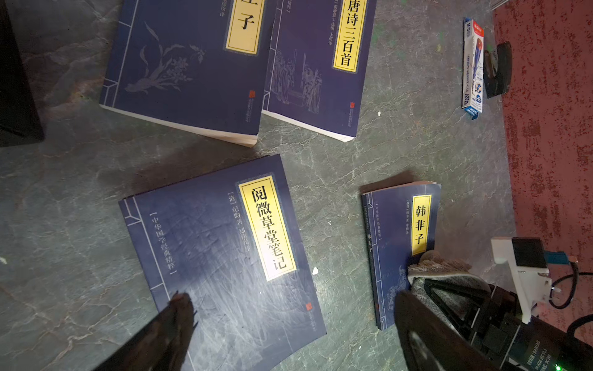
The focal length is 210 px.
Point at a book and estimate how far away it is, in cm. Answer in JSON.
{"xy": [213, 228], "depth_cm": 17.5}
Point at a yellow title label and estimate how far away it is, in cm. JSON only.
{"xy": [258, 191], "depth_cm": 18.3}
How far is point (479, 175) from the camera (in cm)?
45.7
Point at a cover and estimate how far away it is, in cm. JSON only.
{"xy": [186, 74], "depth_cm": 19.1}
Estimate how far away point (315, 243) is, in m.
0.262
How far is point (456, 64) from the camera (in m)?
0.437
